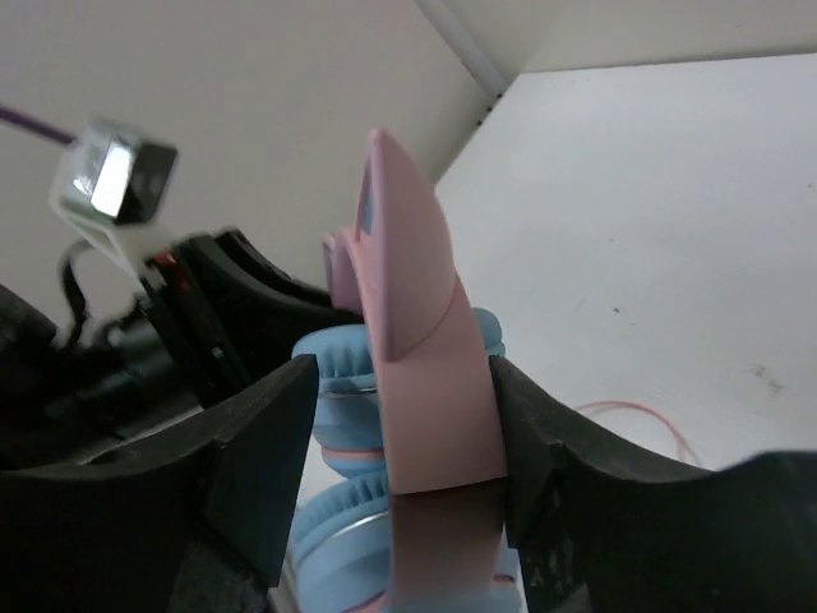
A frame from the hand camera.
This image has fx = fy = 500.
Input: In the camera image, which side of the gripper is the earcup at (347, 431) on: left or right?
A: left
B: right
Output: A
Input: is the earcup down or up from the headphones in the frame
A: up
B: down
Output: A
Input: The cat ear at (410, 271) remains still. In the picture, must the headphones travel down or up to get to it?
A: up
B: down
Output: A
